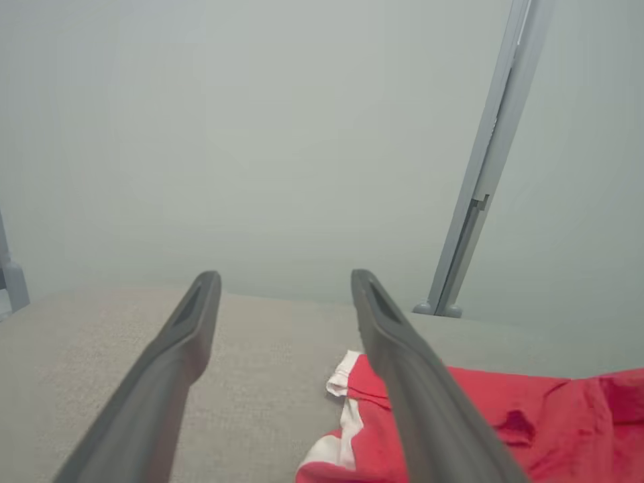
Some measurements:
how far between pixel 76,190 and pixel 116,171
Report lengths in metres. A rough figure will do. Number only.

0.10

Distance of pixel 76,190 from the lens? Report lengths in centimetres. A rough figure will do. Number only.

64

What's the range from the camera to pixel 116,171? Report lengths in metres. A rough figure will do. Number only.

0.63

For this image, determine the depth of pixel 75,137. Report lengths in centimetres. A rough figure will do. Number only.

60

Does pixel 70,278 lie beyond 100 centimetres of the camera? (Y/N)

N

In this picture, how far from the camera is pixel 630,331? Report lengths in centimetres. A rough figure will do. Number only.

84

